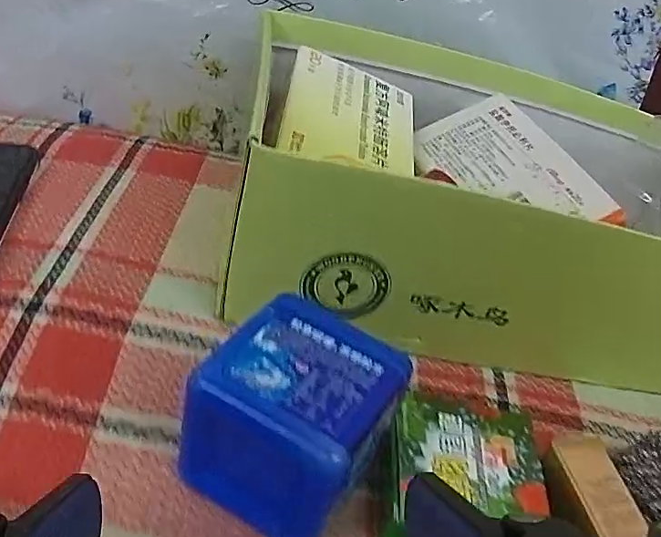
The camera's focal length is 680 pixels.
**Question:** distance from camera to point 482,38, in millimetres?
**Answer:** About 378 mm.

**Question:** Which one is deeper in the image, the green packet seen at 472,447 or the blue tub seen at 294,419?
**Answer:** The green packet.

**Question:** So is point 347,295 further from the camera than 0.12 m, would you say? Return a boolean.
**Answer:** true

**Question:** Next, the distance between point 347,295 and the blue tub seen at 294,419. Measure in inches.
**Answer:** My estimate is 3.7 in.

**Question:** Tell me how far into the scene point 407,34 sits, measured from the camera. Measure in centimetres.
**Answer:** Depth: 37.8 cm.

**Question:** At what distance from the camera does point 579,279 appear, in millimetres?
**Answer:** The camera is 269 mm from point 579,279.

